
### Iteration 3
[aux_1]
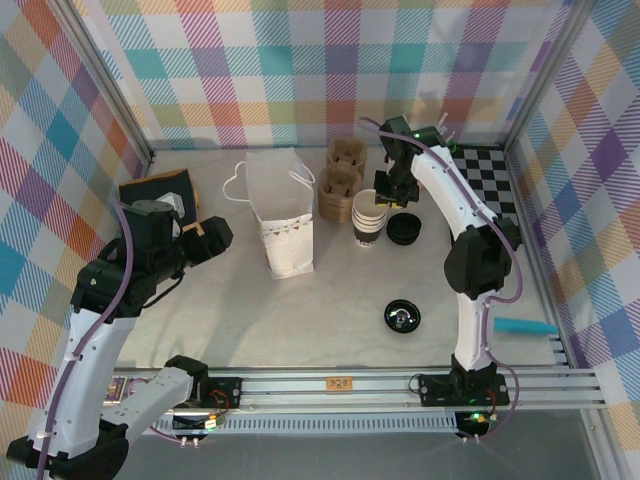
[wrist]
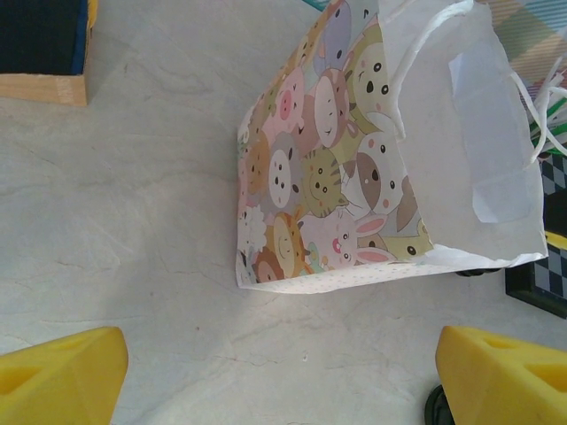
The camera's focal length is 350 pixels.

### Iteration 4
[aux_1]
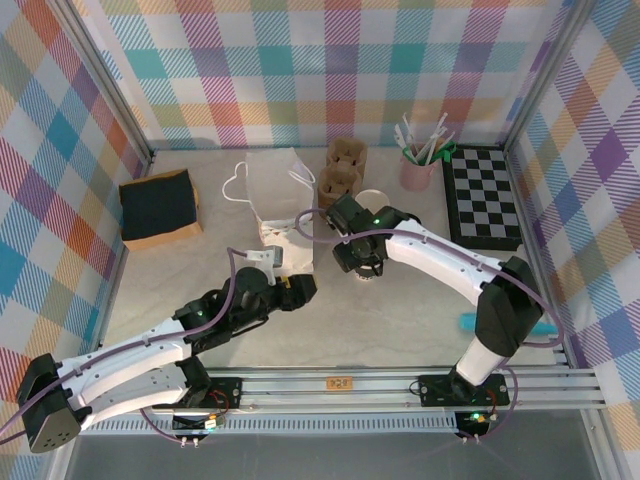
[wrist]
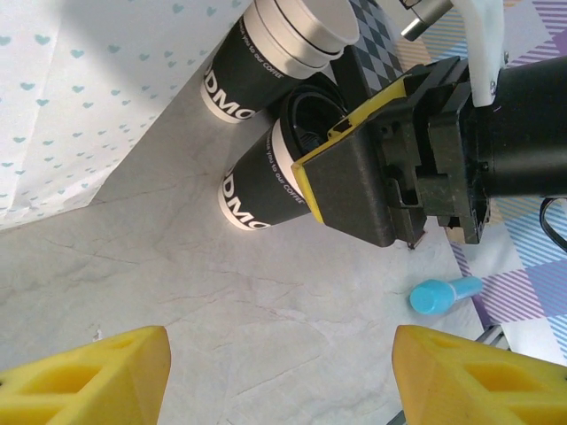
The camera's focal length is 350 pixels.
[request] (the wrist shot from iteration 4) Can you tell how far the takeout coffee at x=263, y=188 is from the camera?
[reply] 265mm
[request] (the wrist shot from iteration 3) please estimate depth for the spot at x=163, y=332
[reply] 354mm

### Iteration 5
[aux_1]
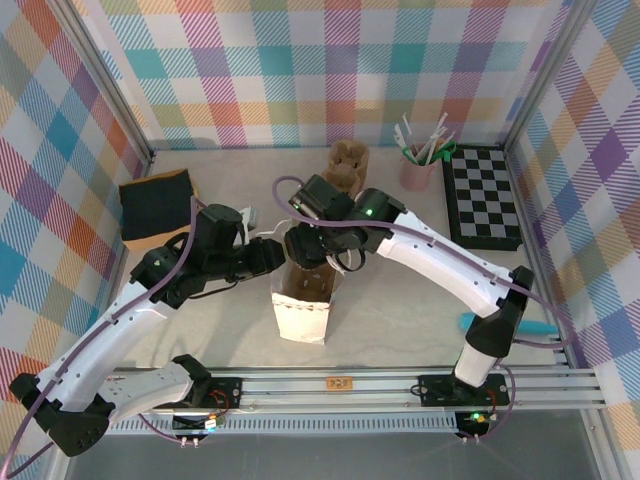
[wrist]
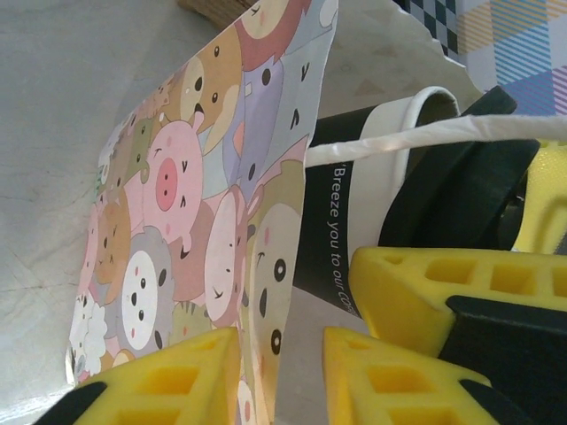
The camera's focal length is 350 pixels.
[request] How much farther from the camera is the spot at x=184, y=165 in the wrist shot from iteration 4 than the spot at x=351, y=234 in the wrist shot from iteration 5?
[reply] 199mm
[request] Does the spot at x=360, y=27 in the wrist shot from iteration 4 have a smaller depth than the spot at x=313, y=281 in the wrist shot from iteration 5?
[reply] no
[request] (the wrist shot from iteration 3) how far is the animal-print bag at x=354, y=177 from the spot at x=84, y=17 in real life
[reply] 329mm
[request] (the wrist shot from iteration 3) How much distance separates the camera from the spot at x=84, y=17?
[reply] 350mm
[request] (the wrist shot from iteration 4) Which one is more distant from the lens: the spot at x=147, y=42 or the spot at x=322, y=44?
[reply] the spot at x=322, y=44
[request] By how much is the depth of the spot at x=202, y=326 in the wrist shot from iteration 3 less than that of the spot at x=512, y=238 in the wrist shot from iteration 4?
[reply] 252mm
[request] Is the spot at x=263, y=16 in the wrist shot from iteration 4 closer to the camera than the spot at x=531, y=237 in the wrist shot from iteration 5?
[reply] no
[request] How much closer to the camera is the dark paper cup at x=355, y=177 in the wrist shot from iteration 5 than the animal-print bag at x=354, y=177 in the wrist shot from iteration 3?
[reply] 112mm
